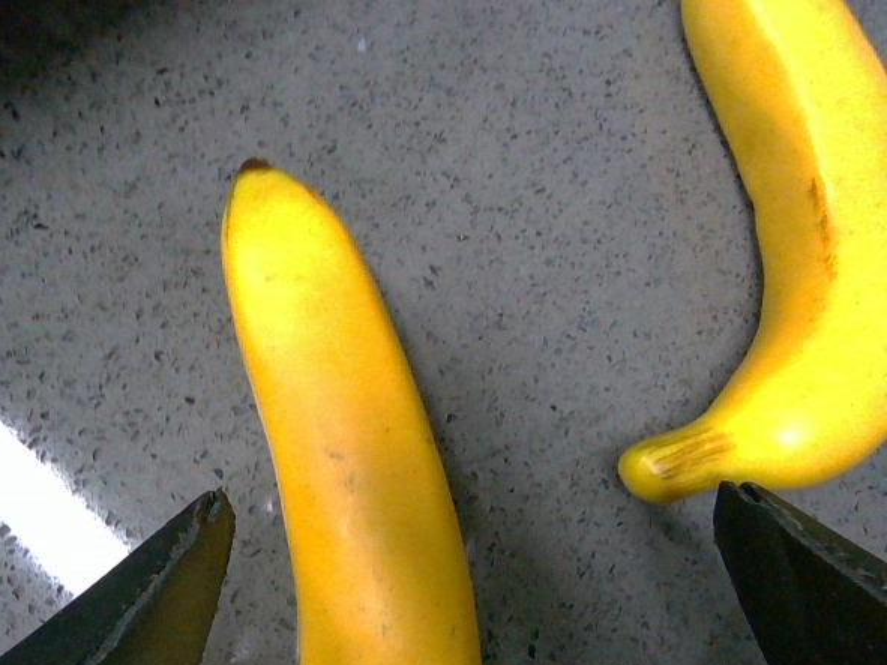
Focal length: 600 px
1. Lateral shift needed to align the end effector with the yellow banana at column 381, row 577 in m?
0.013 m left
